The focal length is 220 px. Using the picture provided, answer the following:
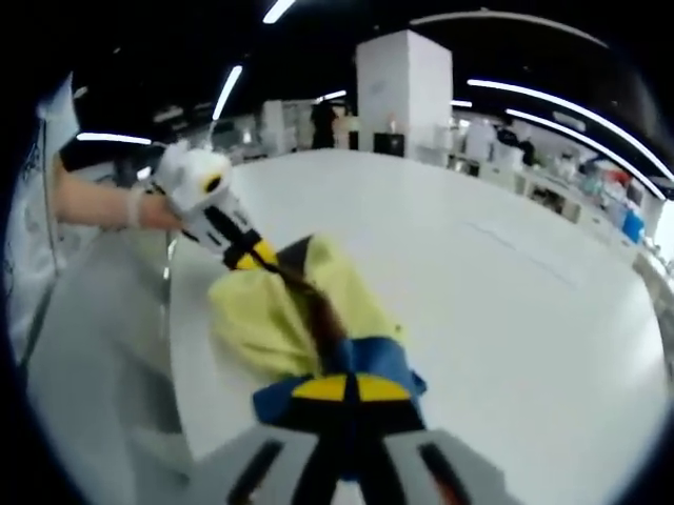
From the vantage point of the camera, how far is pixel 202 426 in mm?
133

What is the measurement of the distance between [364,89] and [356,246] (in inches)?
123.46

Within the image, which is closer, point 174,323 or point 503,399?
point 503,399

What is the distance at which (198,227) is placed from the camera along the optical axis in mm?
223

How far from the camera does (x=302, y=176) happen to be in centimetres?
81.9

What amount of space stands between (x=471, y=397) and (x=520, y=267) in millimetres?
276

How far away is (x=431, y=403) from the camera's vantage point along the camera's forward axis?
15.7cm

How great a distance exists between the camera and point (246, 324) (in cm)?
17.2

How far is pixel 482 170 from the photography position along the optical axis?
178.4 centimetres

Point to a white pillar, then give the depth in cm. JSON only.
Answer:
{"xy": [395, 89], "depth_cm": 199.2}

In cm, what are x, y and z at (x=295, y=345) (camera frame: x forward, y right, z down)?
(17.4, -4.2, 6.1)

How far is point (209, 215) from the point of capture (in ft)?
0.777

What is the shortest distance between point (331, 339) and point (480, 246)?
35.4cm

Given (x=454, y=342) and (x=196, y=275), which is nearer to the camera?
(x=454, y=342)

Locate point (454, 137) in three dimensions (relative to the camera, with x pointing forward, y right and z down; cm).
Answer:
(195.1, 122.9, -152.8)

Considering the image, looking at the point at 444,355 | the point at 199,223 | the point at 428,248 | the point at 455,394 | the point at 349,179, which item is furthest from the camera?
the point at 349,179

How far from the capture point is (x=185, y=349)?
19.9cm

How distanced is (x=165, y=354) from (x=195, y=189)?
20.4 centimetres

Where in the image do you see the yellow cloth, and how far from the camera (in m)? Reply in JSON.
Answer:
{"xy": [274, 316], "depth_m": 0.179}
